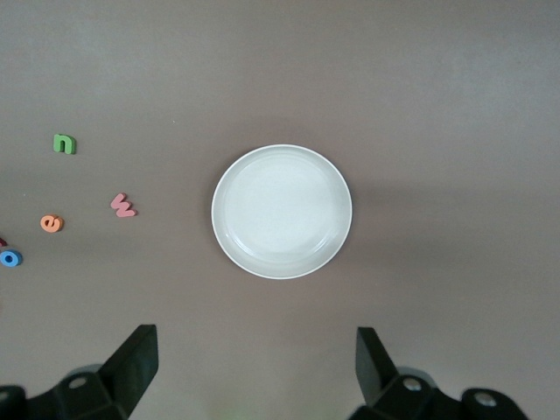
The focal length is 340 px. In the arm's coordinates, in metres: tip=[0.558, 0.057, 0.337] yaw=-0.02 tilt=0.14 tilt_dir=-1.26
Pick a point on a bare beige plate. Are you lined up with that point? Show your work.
Bare beige plate: at (281, 211)
Spot straight below the gripper: (261, 195)
Offset right in the image ≈ 0.028 m
Offset up in the image ≈ -0.024 m
Image right, in the arm's axes = (cos(yaw), sin(yaw)) = (cos(-0.02), sin(-0.02)) = (1.000, -0.020)
Image up, in the arm's axes = (-sin(yaw), cos(yaw)) = (0.020, 1.000)
Move = offset right × image right + offset up × image up = 0.028 × (1.000, -0.020) + (-0.024) × (0.020, 1.000) = (0.028, -0.025) m
New position = tip + move = (0.558, 0.057) + (0.028, -0.025) = (0.586, 0.032) m
Distance to move = √(0.028² + (-0.025)²) = 0.038 m
Lined up (within 0.02 m)? 0.038 ≥ 0.02, so no
